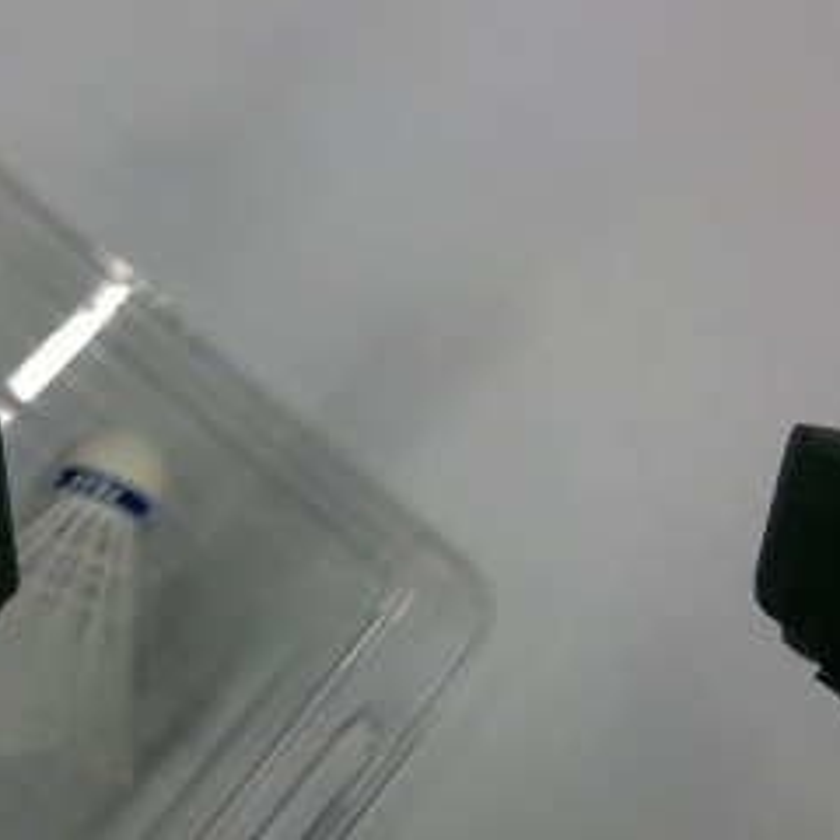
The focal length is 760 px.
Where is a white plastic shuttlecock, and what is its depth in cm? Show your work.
Position in the image: (50, 687)
Endpoints: (41, 750), (74, 451)
Apparent size = sqrt((74 - 41)^2 + (750 - 451)^2) = 301 px
Real size: about 8.0 cm
Depth = focal length * real size / apparent size = 760 * 8.0 / 301 = 20.2 cm
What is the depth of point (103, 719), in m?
0.202
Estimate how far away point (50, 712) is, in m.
0.202
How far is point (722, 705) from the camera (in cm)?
21.4
